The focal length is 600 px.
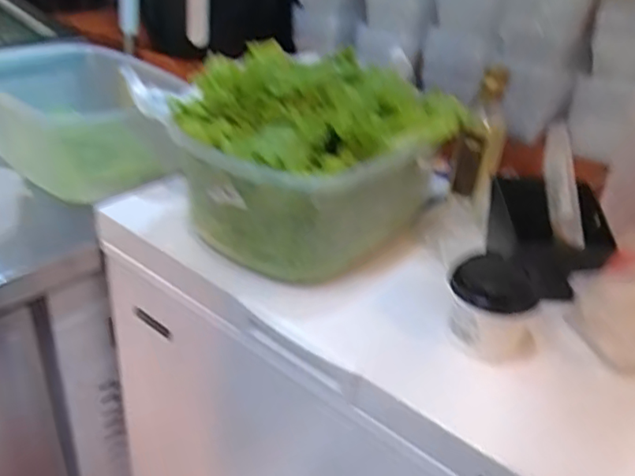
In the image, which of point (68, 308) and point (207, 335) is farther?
point (207, 335)

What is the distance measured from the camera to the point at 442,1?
98.0 centimetres

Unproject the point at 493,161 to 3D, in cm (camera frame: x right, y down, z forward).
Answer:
(22.2, -9.7, 75.0)

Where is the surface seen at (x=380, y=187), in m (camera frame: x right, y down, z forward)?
(0.071, -0.057, 0.666)

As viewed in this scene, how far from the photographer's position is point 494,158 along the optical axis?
2.458 ft

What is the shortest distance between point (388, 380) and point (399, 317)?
7.8 centimetres

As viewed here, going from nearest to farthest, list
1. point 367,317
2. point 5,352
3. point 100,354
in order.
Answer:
point 367,317, point 5,352, point 100,354

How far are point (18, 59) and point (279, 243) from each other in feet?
2.320

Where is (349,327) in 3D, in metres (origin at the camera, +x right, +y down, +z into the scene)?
(0.037, 0.105, 0.699)

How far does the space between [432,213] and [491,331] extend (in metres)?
0.321

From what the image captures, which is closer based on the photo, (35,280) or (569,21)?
(35,280)

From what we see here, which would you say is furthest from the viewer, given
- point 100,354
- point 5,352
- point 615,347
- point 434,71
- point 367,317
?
point 434,71

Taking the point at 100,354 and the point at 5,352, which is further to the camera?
the point at 100,354

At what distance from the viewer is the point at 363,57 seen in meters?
1.068

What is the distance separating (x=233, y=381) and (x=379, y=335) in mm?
386

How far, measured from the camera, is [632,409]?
552 millimetres

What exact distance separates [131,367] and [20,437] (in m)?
0.189

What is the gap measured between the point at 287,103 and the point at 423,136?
16.6 centimetres

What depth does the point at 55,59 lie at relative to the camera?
1104 millimetres

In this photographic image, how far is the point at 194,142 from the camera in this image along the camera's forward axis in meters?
0.646

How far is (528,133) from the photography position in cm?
92.4

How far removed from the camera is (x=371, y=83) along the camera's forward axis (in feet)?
2.461

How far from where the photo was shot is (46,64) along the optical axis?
109.9cm
